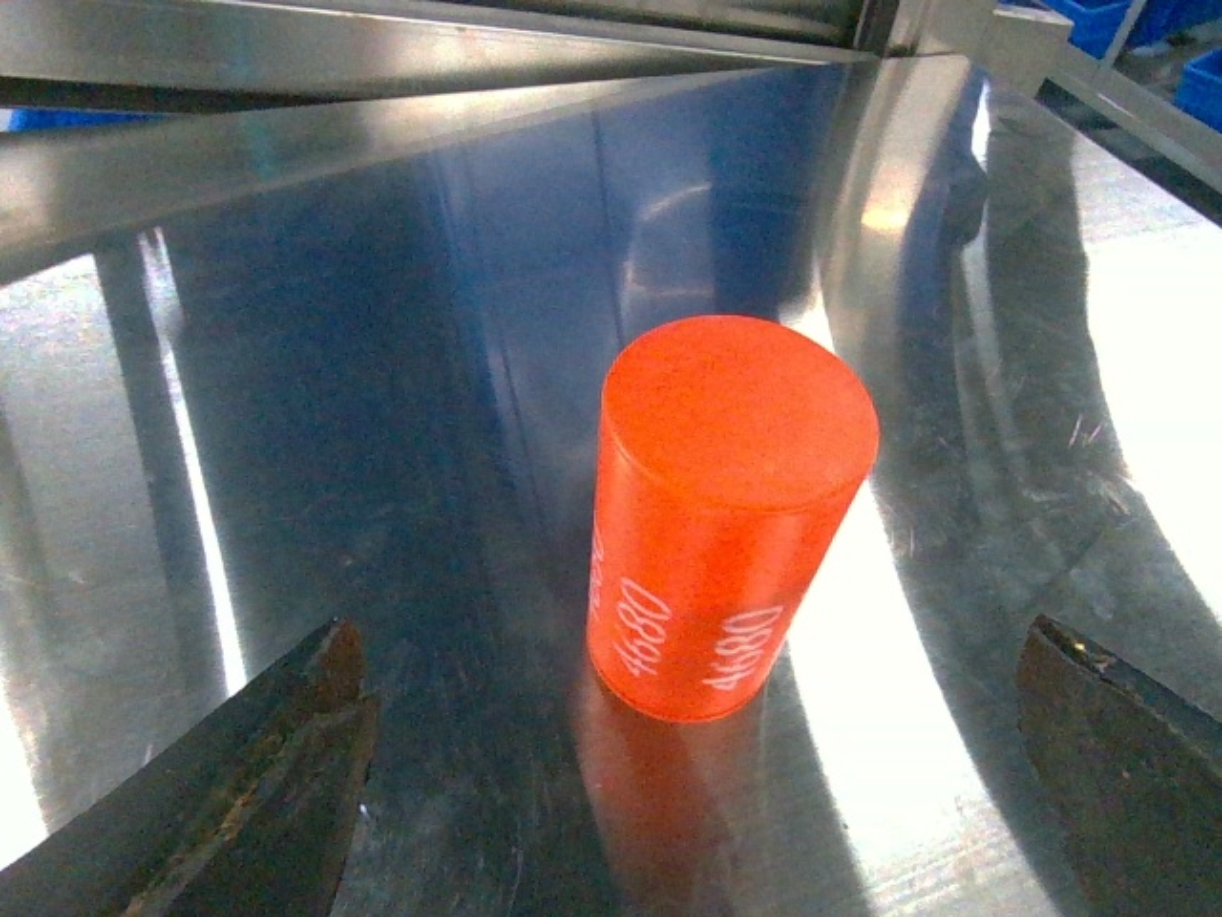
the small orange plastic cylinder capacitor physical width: 2 in
